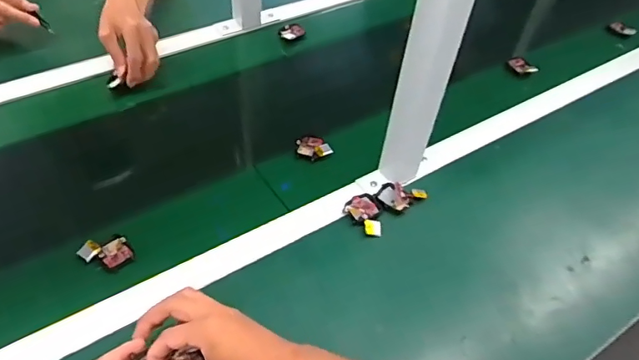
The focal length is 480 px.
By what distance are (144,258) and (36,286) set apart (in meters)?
0.12

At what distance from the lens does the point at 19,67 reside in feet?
2.90

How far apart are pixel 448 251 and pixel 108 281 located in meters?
0.40

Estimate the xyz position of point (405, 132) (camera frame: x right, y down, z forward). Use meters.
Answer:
(0.108, -0.059, 0.609)

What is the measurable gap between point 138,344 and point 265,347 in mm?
119

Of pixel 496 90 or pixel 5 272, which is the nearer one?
pixel 5 272

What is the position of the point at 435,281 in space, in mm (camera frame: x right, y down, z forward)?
(134, 118, 554)

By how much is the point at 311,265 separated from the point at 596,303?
13.40 inches

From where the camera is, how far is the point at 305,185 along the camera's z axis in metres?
0.66

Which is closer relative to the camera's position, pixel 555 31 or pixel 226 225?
pixel 226 225

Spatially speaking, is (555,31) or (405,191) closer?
(405,191)

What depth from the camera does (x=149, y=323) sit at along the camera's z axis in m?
0.44

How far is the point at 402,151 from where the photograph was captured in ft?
2.07

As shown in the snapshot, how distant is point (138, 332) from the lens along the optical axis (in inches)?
17.32

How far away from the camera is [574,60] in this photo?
1.00m

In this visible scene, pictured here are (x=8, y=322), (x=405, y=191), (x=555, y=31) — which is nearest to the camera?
(x=8, y=322)

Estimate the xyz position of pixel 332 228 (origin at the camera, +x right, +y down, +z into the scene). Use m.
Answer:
(0.016, 0.061, 0.604)

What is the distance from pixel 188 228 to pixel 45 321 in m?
0.18

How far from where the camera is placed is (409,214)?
0.62 m

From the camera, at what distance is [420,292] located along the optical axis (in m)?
0.55

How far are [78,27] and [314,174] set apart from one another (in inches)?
25.65

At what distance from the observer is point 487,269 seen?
0.57 metres

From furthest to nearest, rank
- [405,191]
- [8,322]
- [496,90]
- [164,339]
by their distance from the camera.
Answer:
1. [496,90]
2. [405,191]
3. [8,322]
4. [164,339]
